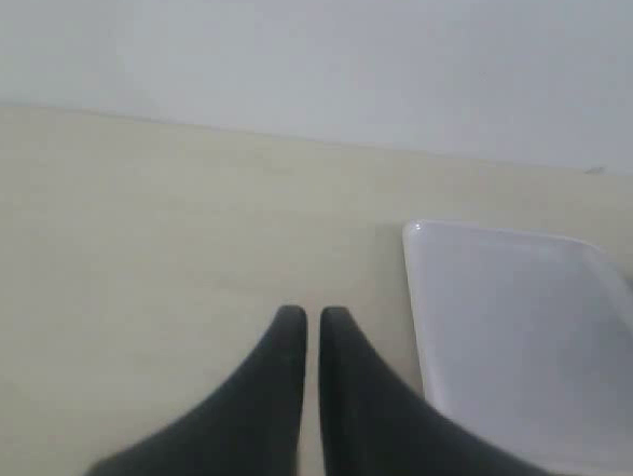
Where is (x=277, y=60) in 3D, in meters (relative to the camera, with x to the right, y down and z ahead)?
(-0.045, -0.204, 0.607)

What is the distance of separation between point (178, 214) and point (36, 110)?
0.324m

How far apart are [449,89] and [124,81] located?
1.255ft

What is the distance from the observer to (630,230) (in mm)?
543

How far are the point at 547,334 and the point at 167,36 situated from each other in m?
0.491

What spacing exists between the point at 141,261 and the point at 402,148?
0.361 meters

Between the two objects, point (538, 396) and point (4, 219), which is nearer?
point (538, 396)

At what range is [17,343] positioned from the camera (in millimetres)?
363

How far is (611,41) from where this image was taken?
1.943ft

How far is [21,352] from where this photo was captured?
357 mm

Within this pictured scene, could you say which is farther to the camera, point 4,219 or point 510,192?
point 510,192

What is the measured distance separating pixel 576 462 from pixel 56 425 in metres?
0.307

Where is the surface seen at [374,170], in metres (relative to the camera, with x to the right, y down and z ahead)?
(0.068, -0.079, 0.616)

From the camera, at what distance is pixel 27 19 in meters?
0.587

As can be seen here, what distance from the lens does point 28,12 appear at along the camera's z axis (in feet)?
1.912

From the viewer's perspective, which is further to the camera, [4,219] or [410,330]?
[4,219]

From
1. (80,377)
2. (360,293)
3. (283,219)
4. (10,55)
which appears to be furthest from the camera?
(10,55)

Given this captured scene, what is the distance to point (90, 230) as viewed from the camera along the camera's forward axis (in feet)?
1.549

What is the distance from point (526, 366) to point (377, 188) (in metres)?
0.257

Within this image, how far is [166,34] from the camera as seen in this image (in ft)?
1.943

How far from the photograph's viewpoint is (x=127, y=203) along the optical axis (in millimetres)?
513

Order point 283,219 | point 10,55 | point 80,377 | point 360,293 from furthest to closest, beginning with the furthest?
point 10,55, point 283,219, point 360,293, point 80,377

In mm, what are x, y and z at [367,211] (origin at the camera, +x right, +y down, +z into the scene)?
(52, -28, 539)
